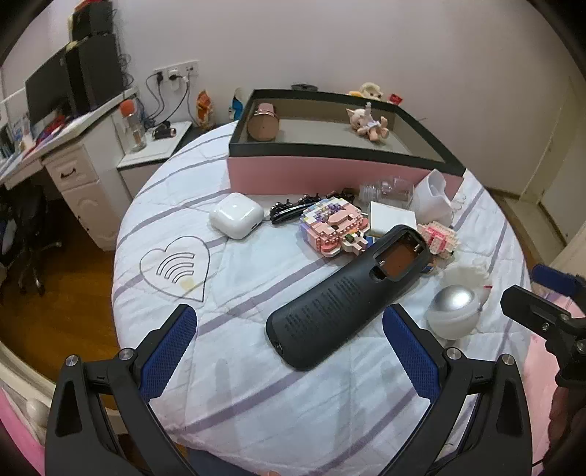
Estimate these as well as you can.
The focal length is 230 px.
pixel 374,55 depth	0.813 metres
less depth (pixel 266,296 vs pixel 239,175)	pixel 266,296
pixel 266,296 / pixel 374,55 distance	1.290 metres
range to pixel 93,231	0.857 metres
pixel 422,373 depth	0.064 metres
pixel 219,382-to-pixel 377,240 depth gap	0.056 metres
